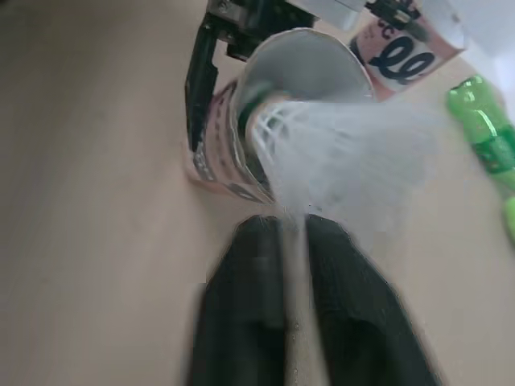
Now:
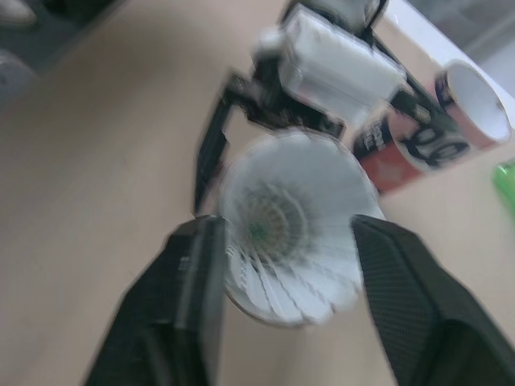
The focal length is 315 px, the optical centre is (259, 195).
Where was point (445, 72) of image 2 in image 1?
out of view
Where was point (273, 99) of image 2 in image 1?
[256, 18]
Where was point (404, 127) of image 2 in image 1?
[375, 48]
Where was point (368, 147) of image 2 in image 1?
hidden
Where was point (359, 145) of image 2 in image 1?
hidden
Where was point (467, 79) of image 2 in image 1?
out of view
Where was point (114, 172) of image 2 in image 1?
[99, 124]
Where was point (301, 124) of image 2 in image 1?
hidden
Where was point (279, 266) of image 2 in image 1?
moved
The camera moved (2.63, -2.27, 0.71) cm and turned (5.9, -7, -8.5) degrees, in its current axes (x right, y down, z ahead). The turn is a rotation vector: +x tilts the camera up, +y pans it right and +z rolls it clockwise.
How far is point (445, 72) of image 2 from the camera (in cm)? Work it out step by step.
Same point in image 1: out of view, so can't triangulate
Depth: about 21.5 cm
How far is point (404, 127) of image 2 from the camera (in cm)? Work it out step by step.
Same point in image 1: (375, 48)
Lens distortion: small
With the camera's turn undone = (375, 48) rotated by (-5.9, 7, 8.5) degrees = (434, 100)
Shift in x = 434 - 404 = 30 px
Pixels from centre = 434 - 259 = 175 px
Depth = (focal length * move right - pixels from centre * move ahead) / shift = (315 * 2.63 - 175 * 0.71) / 30 = (828.45 - 124.25) / 30 = 704.2 / 30 = 23.5 cm
